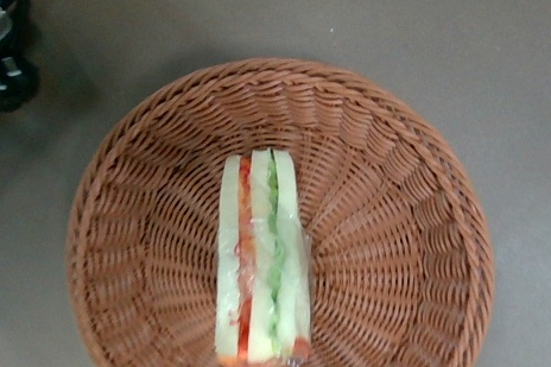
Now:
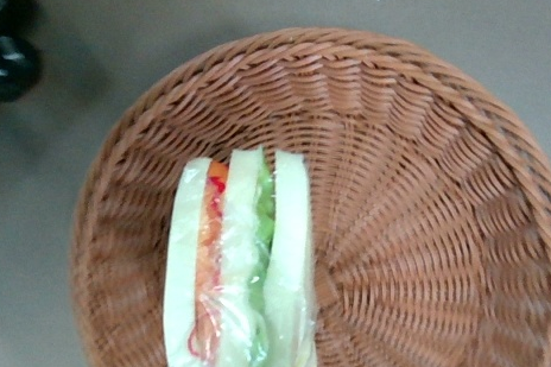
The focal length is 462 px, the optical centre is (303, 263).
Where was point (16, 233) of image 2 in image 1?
[13, 228]
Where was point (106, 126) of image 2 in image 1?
[96, 134]
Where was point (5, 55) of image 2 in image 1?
[8, 72]
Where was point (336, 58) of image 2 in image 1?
[293, 83]
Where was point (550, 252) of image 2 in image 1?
[467, 244]
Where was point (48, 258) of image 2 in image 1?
[43, 251]
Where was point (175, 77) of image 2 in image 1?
[159, 96]
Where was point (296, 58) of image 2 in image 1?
[260, 83]
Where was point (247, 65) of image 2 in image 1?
[220, 88]
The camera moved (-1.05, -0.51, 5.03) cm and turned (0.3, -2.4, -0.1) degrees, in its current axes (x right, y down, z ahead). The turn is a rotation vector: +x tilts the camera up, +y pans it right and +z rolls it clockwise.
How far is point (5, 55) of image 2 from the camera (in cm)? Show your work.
In image 1: (8, 72)
Lens distortion: small
Without the rotation = (8, 72) rotated by (-0.3, 2.4, 0.1) degrees = (35, 79)
Shift in x = 35 - 5 = 30 px
Pixels from centre = 35 - 303 = -268 px
Depth = (focal length * move right - pixels from centre * move ahead) / shift = (462 * (-1.05) - (-268) * 5.03) / 30 = (-485.1 - (-1348.04)) / 30 = 862.94 / 30 = 28.8 cm
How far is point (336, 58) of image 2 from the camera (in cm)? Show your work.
In image 1: (293, 83)
Lens distortion: small
Without the rotation = (293, 83) rotated by (-0.3, 2.4, 0.1) degrees = (313, 86)
Shift in y = 86 - 58 = 28 px
Pixels from centre = 86 - 263 = -177 px
Depth = (focal length * move down - pixels from centre * move ahead) / shift = (462 * (-0.51) - (-177) * 5.03) / 28 = (-235.62 - (-890.31)) / 28 = 654.69 / 28 = 23.4 cm
